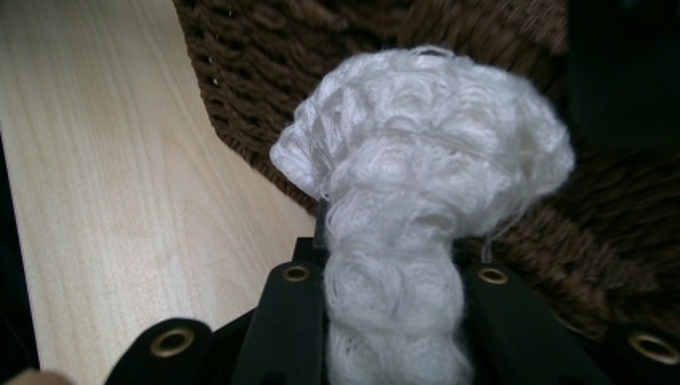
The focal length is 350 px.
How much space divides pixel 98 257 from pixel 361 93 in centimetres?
14.2

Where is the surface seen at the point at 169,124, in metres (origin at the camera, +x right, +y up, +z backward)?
(-0.091, 0.036, -0.186)

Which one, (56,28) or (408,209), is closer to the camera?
(408,209)

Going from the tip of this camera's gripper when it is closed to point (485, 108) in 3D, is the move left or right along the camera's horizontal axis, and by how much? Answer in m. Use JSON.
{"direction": "right", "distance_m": 0.016}

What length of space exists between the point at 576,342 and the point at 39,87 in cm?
25.0

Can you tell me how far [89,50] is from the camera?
202mm

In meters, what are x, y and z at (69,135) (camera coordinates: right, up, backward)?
(-0.136, 0.029, -0.174)

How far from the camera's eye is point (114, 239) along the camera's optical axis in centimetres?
15.3

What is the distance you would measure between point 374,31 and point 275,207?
11.7 cm

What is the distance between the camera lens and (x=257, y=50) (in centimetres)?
11.4

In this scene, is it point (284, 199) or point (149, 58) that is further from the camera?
point (149, 58)

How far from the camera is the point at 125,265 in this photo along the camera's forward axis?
149 millimetres

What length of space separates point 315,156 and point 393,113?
0.98 inches

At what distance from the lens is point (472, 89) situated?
0.060 metres

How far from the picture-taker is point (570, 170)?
0.063 meters

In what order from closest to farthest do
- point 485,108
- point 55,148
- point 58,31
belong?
point 485,108
point 55,148
point 58,31

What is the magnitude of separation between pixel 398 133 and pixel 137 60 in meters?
0.200

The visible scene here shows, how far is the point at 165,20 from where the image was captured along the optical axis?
8.79 inches

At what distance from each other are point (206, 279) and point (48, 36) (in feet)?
0.587

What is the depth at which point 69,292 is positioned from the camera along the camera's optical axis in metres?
0.141

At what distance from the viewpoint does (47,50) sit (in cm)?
19.8

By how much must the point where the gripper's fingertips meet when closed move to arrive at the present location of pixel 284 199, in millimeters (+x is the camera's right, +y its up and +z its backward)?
(-36, 3, -62)

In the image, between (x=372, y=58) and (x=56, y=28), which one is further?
(x=56, y=28)

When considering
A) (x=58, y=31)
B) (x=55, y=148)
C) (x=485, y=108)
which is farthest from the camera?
(x=58, y=31)

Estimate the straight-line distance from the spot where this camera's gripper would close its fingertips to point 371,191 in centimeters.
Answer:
4.3

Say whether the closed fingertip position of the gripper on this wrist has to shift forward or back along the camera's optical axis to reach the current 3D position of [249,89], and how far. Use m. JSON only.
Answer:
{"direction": "forward", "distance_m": 0.021}

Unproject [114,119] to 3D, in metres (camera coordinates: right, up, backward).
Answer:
(-0.119, 0.038, -0.183)
